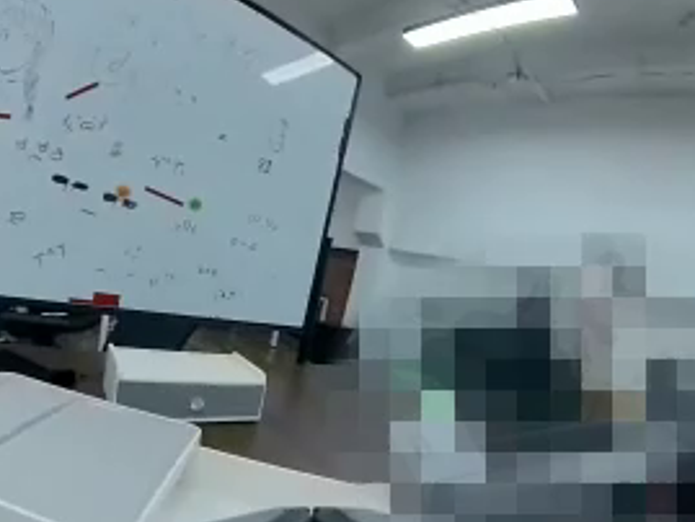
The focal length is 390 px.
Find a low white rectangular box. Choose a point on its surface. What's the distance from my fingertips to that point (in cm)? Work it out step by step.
Where the fingertips would meet: pixel (330, 490), depth ~ 11.0 cm
Low white rectangular box: pixel (187, 386), depth ~ 58.5 cm
Ahead = object depth - fingertip depth = 58.5 - 11.0 = 47.5 cm
Right of the fingertips ~ -18.9 cm
Down from the fingertips ~ 6.3 cm
Straight-line distance = sqrt(ahead**2 + right**2 + down**2) = sqrt(47.5**2 + (-18.9)**2 + 6.3**2) = 51.5 cm
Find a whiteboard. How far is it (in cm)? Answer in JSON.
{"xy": [96, 125], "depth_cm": 77.1}
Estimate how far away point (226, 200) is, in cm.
101.9
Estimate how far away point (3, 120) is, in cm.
64.6
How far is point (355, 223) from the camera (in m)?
4.485
